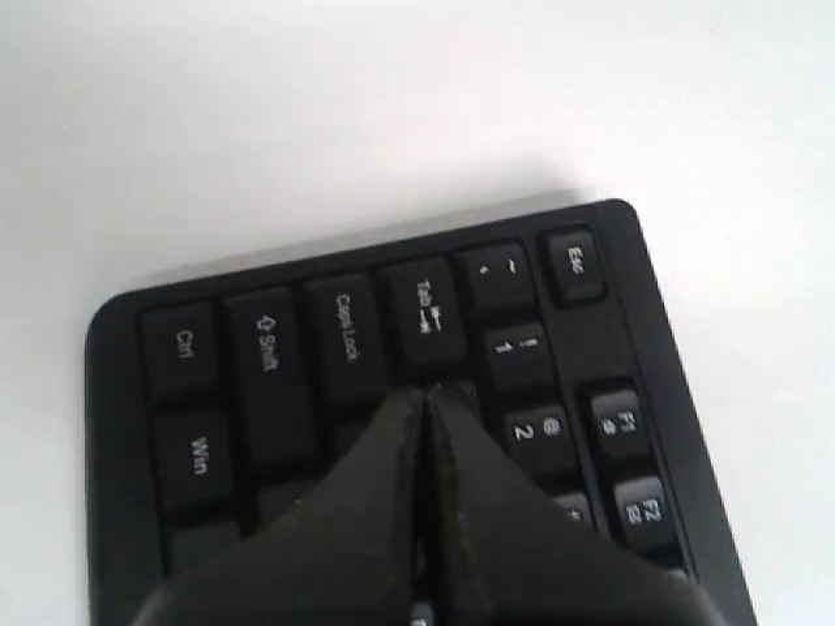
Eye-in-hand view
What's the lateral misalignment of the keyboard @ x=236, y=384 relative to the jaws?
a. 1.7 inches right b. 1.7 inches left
b. 1.7 inches left
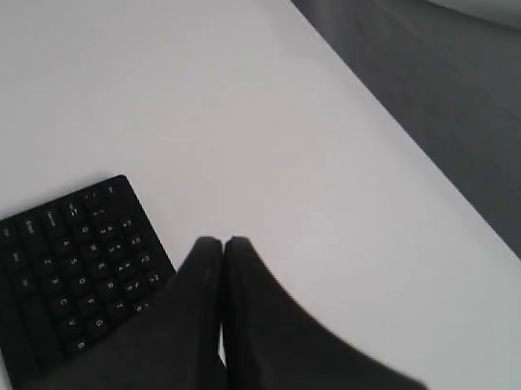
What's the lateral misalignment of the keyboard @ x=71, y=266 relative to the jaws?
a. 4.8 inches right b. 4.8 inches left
b. 4.8 inches left
